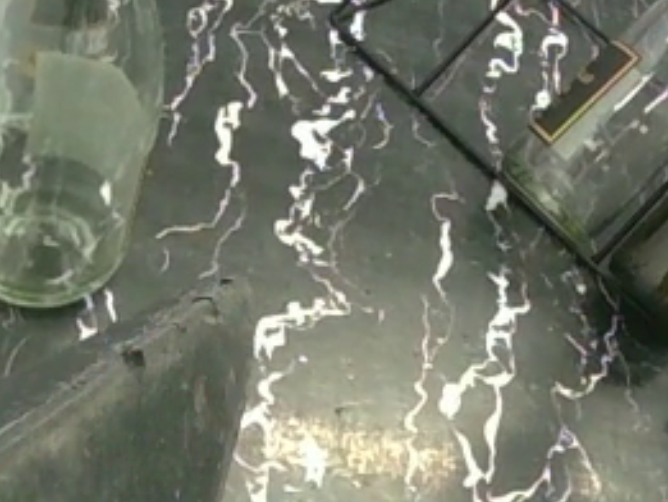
**i need the depth for point column 449, row 78
[centimeters] Tell me briefly.**
Roughly 79.0 cm.

**Pick the nearer of point column 357, row 500 and point column 190, row 372. Answer in a sentence.**
Point column 190, row 372 is in front.

**What distance is point column 351, row 47 from the camera at? [centimeters] Answer in a sentence.**
I'd estimate 78.3 cm.

**the depth at point column 6, row 172? [centimeters] Answer in a sentence.**
I'd say 53.2 cm.

**How far away does point column 208, row 377 sit from the point where this was shot? [centimeters] Tell me briefly.**
About 14.4 cm.

**Give the depth of point column 246, row 482 relative to the camera. [centimeters] Tell me briefly.**
57.9 cm.

